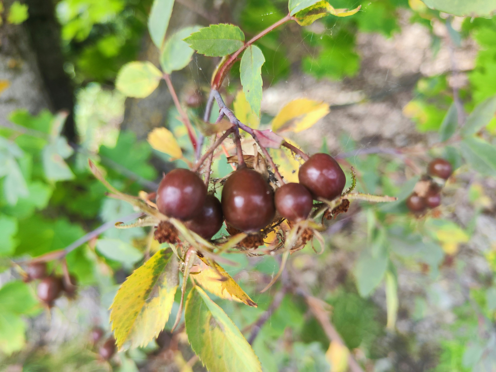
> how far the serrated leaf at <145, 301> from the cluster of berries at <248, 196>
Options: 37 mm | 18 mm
37 mm
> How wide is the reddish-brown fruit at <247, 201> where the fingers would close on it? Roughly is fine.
10 mm
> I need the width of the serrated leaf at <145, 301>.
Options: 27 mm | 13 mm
13 mm
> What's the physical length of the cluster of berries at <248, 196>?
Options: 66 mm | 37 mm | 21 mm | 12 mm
37 mm
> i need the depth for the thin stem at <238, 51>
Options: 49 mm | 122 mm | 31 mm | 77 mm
77 mm
